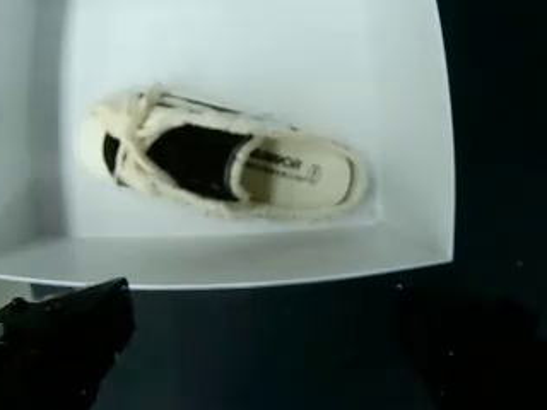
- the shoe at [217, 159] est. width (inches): 3.2
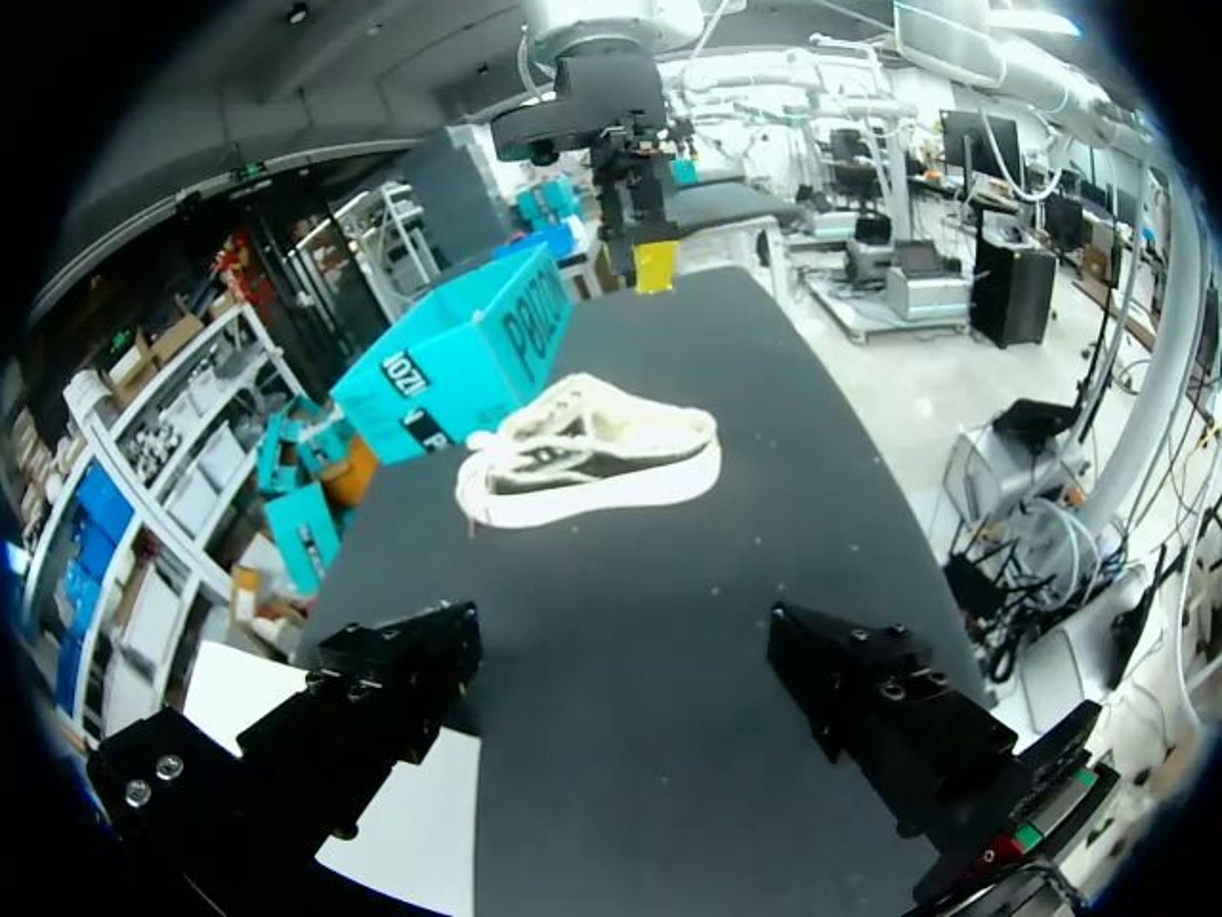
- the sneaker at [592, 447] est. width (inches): 4.8
